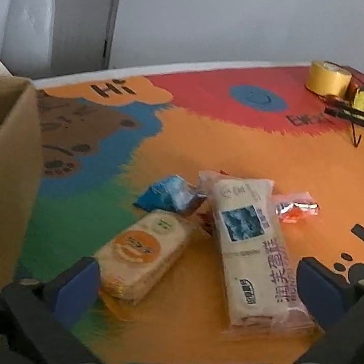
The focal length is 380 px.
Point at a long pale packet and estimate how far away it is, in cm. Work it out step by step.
Position in the image: (254, 250)
Edge pixels: (221, 258), (285, 248)
Span in pixels = sqrt((285 - 221)^2 + (258 - 248)^2) = 65 px
Physical span: about 4.5 cm
Depth = focal length * physical span / span in pixels = 380 * 4.5 / 65 = 26.3 cm
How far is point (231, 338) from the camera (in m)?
0.227
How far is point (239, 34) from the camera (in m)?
1.328
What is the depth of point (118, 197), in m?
0.316
